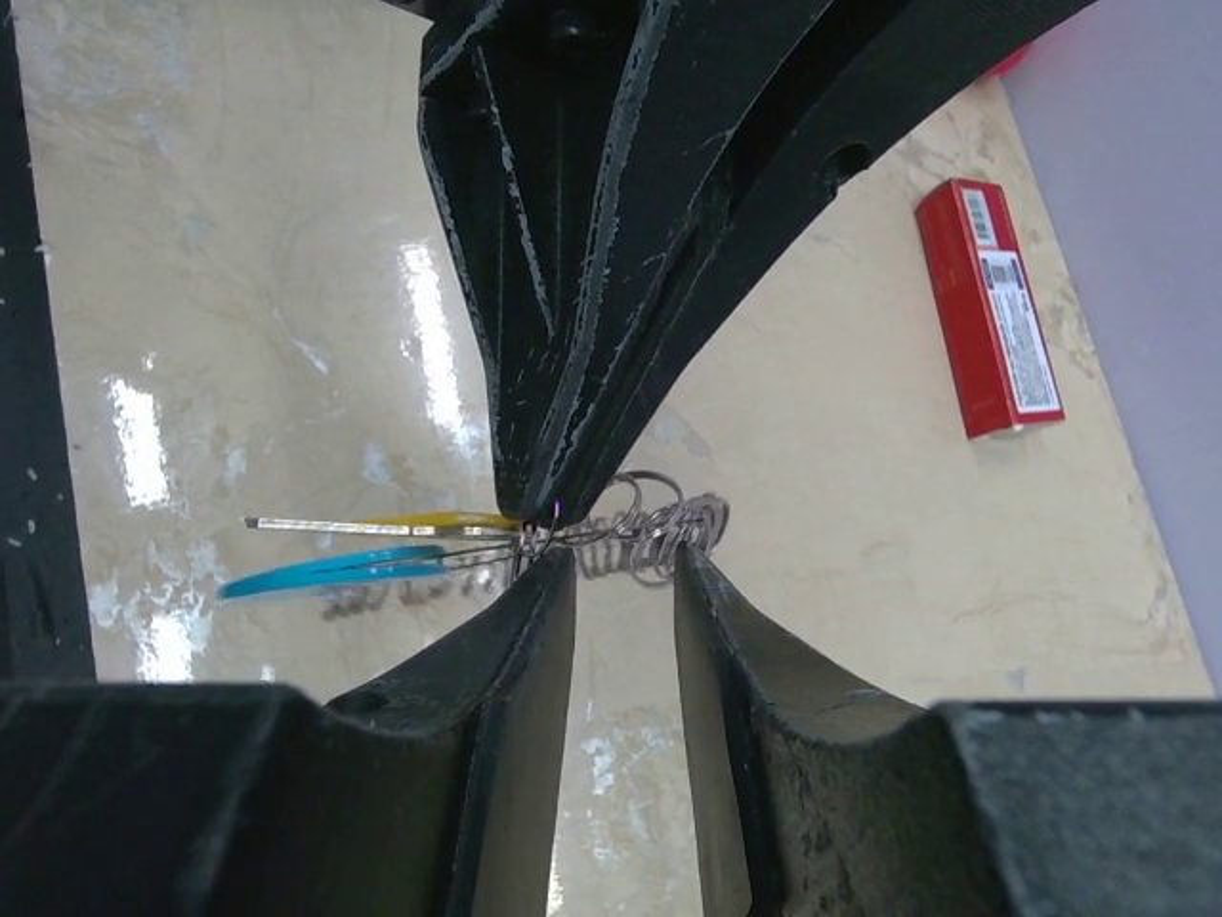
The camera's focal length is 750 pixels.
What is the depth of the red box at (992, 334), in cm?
54.5
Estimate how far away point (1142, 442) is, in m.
0.583
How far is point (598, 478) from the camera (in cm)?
13.5
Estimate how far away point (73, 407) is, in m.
0.367
